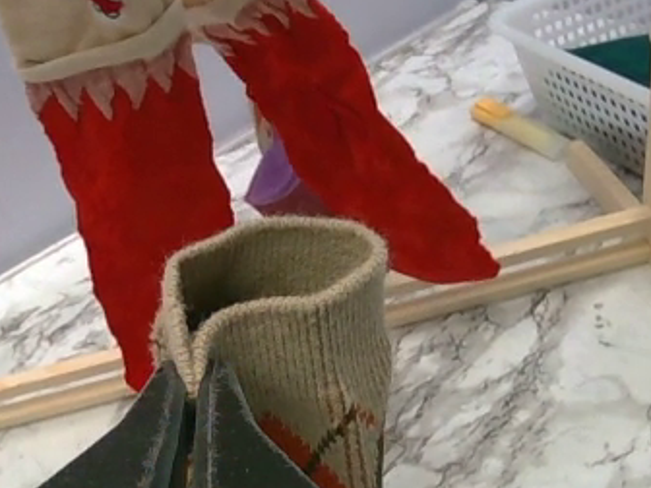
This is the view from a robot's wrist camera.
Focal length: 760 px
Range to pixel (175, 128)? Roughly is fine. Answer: It's about 0.32 metres away.
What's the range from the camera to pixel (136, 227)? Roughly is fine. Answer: Around 0.33 metres.
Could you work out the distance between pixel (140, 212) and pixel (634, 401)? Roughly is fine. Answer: My estimate is 0.32 metres.
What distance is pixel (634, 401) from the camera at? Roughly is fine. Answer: I'd estimate 0.47 metres.
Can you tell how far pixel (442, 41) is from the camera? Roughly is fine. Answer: 0.92 metres, roughly.
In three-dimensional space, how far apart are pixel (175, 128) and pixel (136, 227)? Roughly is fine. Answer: Approximately 0.05 metres.
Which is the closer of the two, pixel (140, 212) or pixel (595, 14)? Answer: Going with pixel (140, 212).
